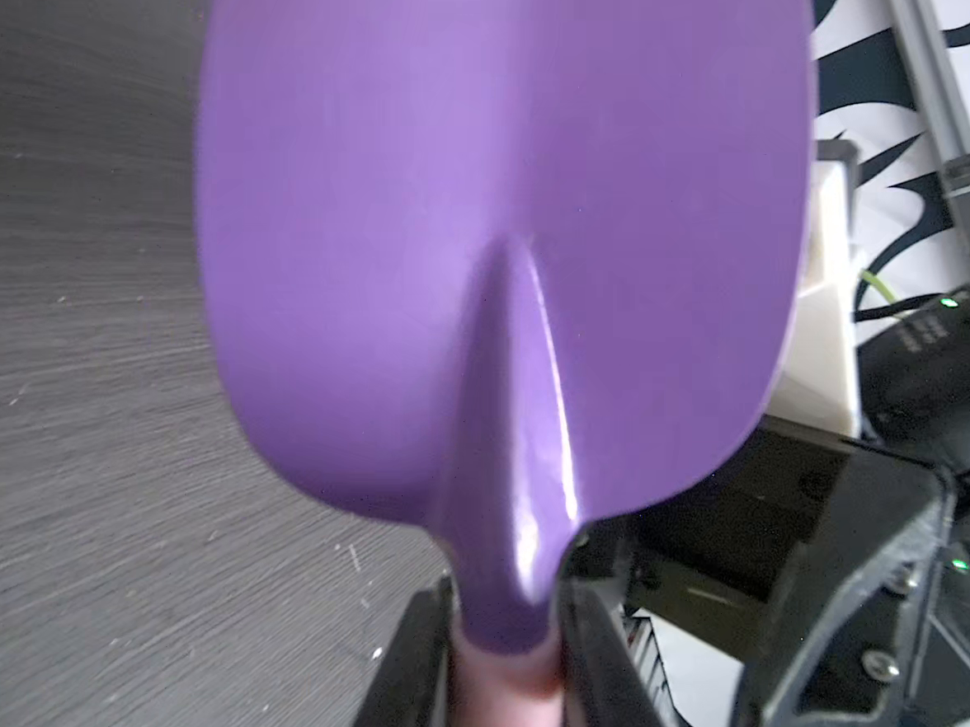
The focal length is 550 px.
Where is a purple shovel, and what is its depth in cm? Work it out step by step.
Pixel: (506, 147)
Opposite edges: (200, 245), (802, 245)
Size in pixels = 802 - 200 = 602 px
Real size ~ 6.2 cm
Depth = focal length * real size / size in pixels = 550 * 6.2 / 602 = 5.7 cm
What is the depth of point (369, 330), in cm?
6.1
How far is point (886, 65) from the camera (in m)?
0.59
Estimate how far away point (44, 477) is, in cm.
22.8
